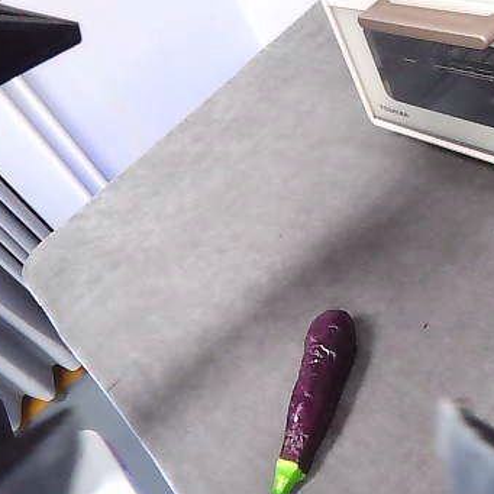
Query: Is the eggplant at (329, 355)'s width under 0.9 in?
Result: Nope
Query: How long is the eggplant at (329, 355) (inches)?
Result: 6.0 in
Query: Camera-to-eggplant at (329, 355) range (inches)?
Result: 21.7 in
